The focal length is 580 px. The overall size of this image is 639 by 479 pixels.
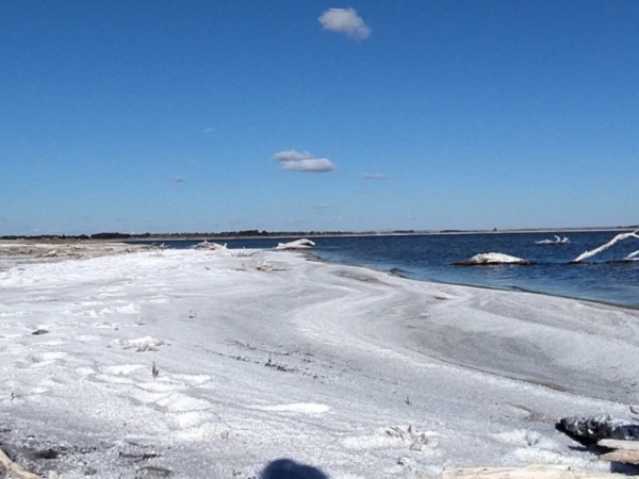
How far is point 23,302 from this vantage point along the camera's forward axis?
12297 millimetres

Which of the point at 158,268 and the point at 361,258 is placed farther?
the point at 361,258

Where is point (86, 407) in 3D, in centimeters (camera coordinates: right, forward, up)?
(-204, 521, -148)

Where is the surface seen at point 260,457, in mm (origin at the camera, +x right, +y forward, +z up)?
(-417, 4137, -1553)

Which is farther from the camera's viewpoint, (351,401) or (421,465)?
(351,401)

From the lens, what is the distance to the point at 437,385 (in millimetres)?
6654

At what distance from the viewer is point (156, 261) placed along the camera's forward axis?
30.9 metres

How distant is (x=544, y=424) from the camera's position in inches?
200

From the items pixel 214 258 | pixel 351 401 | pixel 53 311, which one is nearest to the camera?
pixel 351 401

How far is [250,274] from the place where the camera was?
22.4 metres

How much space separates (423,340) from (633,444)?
6282 mm

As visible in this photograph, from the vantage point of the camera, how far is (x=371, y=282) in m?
20.0

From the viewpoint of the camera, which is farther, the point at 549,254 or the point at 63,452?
the point at 549,254

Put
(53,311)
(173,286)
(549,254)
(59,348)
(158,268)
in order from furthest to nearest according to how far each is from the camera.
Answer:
1. (549,254)
2. (158,268)
3. (173,286)
4. (53,311)
5. (59,348)

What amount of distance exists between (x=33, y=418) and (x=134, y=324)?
5.04m

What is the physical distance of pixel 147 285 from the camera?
16.6 metres

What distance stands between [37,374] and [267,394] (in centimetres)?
248

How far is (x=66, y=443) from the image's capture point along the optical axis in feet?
14.3

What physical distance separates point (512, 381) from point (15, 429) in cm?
516

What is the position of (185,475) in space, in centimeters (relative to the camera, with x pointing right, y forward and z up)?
(-87, 383, -154)

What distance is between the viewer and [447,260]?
140 feet

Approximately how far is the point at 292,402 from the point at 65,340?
13.4 feet

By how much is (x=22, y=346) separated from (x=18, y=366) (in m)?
1.09
